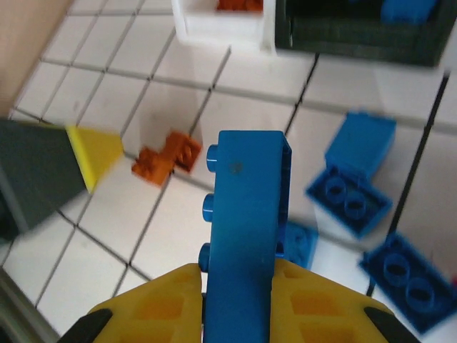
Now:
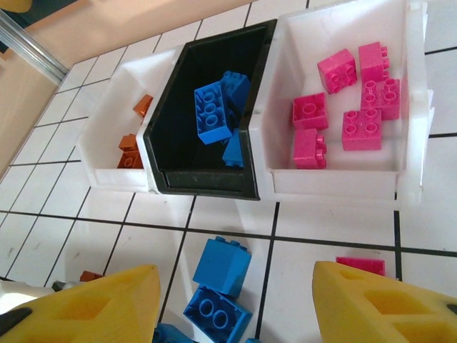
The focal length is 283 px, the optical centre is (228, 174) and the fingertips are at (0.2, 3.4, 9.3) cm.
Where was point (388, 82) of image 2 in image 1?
out of view
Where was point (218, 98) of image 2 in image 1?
out of view
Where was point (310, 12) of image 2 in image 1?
out of view
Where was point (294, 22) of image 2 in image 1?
out of view
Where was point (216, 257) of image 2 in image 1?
[362, 134]
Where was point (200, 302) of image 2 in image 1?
[326, 184]
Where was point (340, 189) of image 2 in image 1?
out of view
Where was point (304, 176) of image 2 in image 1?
out of view
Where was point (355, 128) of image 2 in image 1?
out of view
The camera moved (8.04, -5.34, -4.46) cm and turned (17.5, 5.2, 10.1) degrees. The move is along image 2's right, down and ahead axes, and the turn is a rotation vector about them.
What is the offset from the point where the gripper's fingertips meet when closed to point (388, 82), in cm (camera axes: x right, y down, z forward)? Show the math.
Same point in image 1: out of view, so can't triangulate
Depth ~ 25.6 cm
Right of the camera = (x - centre x) * depth / focal length = (388 - 228) * 25.6 / 283 = 14.5 cm
Down from the camera = (y - centre y) * depth / focal length = (82 - 174) * 25.6 / 283 = -8.3 cm
Offset = (right, down, depth) - fingertips = (14.5, -8.3, 25.6) - (0.2, 3.4, 9.3) = (14.3, -11.7, 16.3) cm
Between the fingers? no
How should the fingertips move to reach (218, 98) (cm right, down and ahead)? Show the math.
Same point in image 1: out of view, so can't triangulate
Depth ~ 31.0 cm
Right of the camera = (x - centre x) * depth / focal length = (218 - 228) * 31.0 / 283 = -1.1 cm
Down from the camera = (y - centre y) * depth / focal length = (98 - 174) * 31.0 / 283 = -8.3 cm
Offset = (right, down, depth) - fingertips = (-1.1, -8.3, 31.0) - (0.2, 3.4, 9.3) = (-1.3, -11.7, 21.7) cm
Between the fingers? no
